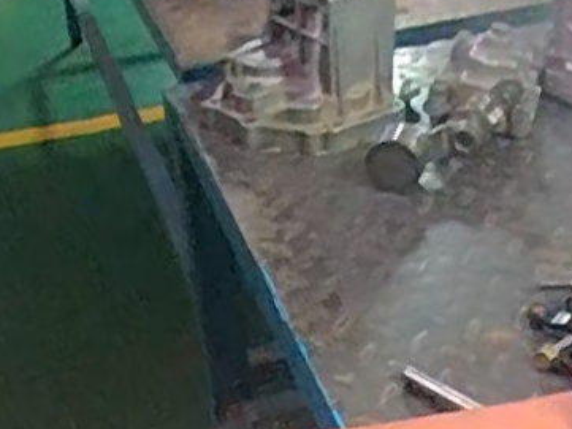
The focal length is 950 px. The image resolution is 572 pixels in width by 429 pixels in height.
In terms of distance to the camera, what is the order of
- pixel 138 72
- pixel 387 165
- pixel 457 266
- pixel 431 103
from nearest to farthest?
pixel 457 266 → pixel 387 165 → pixel 431 103 → pixel 138 72

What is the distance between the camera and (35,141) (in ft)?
6.86

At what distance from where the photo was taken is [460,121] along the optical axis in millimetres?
763

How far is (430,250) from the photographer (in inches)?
27.44

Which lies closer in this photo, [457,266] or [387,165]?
[457,266]

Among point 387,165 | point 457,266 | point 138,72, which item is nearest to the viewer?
point 457,266

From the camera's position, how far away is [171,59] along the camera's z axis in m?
1.02

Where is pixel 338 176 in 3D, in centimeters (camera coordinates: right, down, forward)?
(4.4, -3.2, 79.9)

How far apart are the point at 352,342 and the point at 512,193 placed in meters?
0.21

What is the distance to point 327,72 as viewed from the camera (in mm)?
801

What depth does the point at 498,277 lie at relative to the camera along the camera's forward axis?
25.97 inches

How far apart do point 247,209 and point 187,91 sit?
198mm

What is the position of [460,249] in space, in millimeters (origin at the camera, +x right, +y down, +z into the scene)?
(128, 26, 692)

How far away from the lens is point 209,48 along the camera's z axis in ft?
3.38

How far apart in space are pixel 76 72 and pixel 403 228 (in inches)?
63.07

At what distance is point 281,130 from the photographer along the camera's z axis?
805mm

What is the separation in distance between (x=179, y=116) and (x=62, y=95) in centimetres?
146.1

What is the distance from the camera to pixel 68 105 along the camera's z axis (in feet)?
7.47

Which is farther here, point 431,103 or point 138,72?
point 138,72

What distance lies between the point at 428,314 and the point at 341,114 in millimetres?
241

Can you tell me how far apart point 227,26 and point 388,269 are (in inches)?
19.15

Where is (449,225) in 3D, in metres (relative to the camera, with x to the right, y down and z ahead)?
(0.125, 0.008, 0.721)
